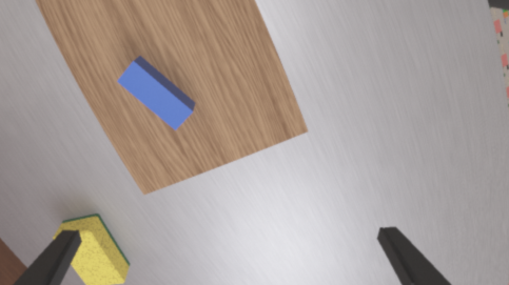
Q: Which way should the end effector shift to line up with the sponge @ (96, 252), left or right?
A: My answer: left.
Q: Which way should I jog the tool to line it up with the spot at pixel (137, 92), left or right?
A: Going by the photo, left.
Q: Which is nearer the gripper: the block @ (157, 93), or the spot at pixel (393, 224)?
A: The block @ (157, 93), it's closer.
